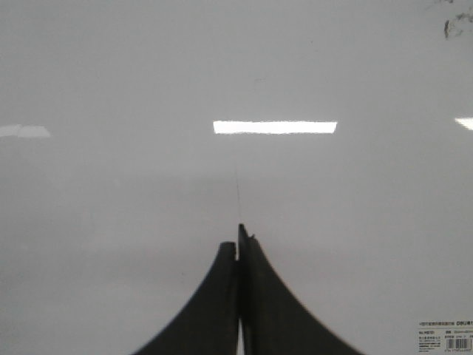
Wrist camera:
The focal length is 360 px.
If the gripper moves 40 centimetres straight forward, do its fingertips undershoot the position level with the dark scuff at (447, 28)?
No
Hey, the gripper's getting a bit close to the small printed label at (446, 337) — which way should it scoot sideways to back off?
Left
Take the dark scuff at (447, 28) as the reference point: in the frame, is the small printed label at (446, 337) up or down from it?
Down
